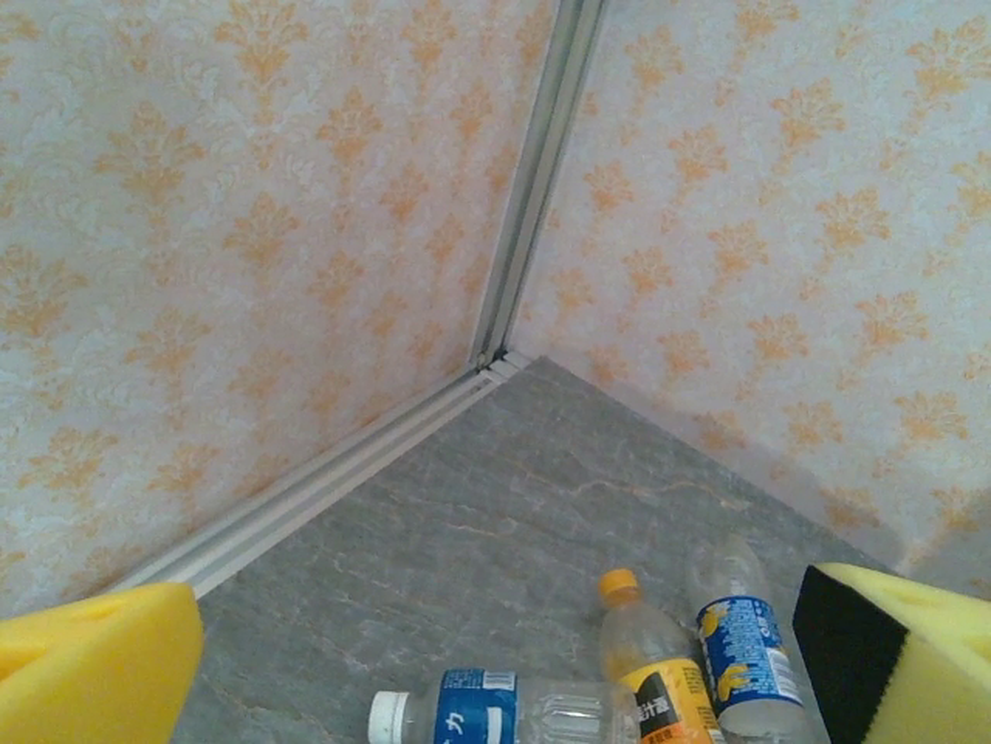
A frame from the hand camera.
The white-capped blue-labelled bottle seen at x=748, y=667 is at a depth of 41.9 cm.
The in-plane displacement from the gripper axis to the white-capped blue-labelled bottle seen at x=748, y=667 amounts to 17.6 cm to the right and 29.4 cm down.
